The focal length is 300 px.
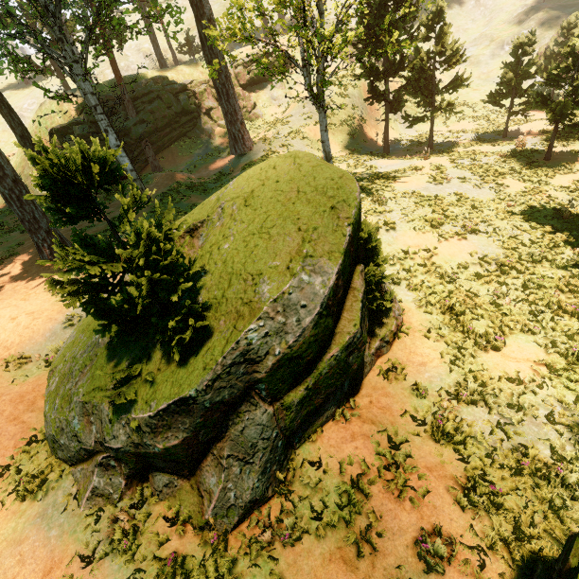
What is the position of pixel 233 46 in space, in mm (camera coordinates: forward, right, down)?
(51567, -9505, -41262)

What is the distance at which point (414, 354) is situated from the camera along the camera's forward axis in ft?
27.5

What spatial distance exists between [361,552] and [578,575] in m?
3.31

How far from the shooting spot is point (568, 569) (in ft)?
11.2

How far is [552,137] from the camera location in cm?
1680

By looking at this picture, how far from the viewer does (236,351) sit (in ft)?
16.8

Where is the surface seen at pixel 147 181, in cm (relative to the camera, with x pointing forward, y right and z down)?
(2547, -1189, -907)

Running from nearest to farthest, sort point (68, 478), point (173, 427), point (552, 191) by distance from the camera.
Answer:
point (173, 427) → point (68, 478) → point (552, 191)

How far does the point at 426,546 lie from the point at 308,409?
9.40ft

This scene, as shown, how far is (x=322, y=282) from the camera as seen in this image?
540 centimetres

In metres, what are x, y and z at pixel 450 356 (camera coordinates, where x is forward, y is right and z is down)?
(8.13, 4.36, 1.80)

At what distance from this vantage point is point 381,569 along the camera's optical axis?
5.29m

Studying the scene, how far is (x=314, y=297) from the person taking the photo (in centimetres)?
529

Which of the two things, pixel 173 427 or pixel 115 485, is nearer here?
pixel 173 427

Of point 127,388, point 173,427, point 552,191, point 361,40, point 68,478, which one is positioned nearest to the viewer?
point 173,427

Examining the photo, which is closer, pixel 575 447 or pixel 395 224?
pixel 575 447

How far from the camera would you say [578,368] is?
289 inches

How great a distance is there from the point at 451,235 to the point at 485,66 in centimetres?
3565

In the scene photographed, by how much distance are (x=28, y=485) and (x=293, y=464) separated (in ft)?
19.7

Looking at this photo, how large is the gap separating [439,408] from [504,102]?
1389 inches

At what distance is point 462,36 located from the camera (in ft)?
156

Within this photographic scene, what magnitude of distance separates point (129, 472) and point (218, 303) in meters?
4.20
